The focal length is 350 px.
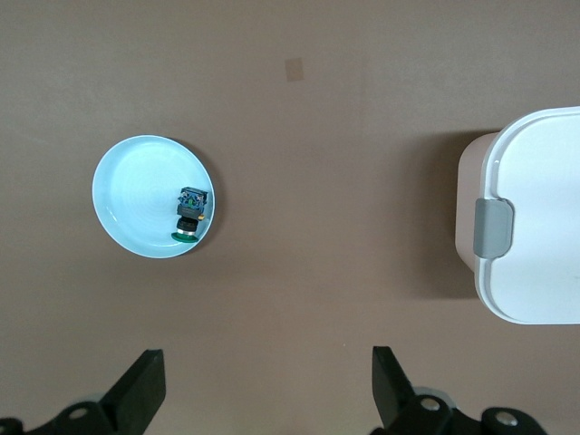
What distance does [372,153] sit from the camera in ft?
1.66

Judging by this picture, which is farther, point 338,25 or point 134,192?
point 134,192

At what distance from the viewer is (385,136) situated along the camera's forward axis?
50.0 cm

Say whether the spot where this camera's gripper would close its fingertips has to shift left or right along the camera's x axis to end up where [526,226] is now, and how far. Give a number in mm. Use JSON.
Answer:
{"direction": "right", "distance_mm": 254}

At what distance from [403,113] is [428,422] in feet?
1.52

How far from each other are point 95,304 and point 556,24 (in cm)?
79.3

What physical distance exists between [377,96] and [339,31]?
101 millimetres

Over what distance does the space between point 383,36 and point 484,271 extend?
0.33 m

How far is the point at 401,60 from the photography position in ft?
1.56

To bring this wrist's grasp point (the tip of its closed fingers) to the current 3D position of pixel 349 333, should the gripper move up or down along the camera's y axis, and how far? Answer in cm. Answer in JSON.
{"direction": "down", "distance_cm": 12.2}

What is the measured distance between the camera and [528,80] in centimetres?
47.4

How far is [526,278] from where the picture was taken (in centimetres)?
37.7

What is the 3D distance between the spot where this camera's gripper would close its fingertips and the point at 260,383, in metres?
0.49

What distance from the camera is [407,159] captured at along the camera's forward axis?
0.51m

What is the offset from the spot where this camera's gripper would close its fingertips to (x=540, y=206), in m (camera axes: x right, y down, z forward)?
(0.266, -0.078, 0.195)

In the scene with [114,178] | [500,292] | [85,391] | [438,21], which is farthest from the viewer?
[85,391]

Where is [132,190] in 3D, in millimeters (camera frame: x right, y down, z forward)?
(-244, -47, 534)

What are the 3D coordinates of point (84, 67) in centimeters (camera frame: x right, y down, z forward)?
(-29.7, -22.0, 49.7)

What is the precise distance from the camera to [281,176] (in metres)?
0.52

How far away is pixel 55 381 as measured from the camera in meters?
0.62

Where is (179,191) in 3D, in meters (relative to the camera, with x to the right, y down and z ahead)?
(-0.171, -0.045, 0.531)

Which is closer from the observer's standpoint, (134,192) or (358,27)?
(358,27)

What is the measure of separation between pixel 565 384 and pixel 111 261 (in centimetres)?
77.0

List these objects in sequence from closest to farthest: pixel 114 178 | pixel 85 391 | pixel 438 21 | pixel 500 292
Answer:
1. pixel 500 292
2. pixel 438 21
3. pixel 114 178
4. pixel 85 391

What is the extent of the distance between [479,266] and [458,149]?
19.5cm

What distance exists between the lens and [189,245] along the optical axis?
0.53 meters

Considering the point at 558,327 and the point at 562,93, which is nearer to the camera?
the point at 562,93
